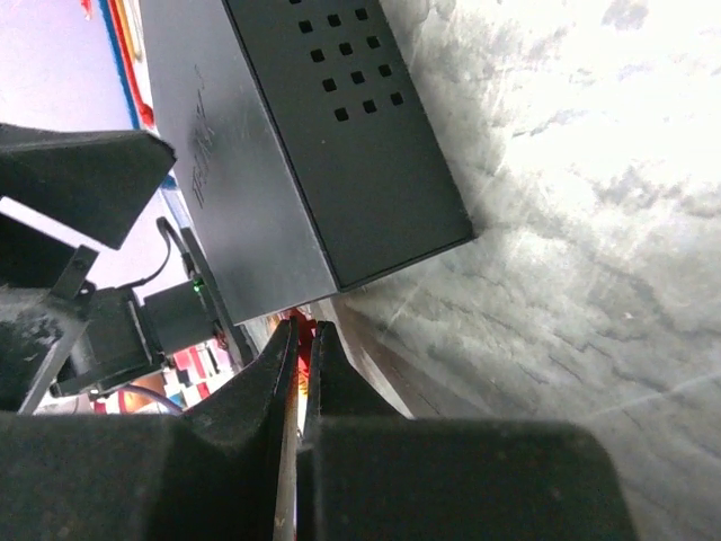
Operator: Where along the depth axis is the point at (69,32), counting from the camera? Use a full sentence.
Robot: The point at (69,32) sits 20.5 inches from the camera.
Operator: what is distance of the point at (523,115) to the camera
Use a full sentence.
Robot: The point at (523,115) is at a depth of 2.5 inches.
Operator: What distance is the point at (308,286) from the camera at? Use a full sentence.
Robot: The estimated depth of the point at (308,286) from the camera is 3.2 inches.
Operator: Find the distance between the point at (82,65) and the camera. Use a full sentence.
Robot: The distance from the camera to the point at (82,65) is 21.5 inches.
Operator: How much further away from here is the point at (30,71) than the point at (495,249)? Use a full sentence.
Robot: Depth-wise, the point at (30,71) exceeds the point at (495,249) by 17.6 inches.
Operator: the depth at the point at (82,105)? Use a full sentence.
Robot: The camera's distance to the point at (82,105) comes out to 22.5 inches.
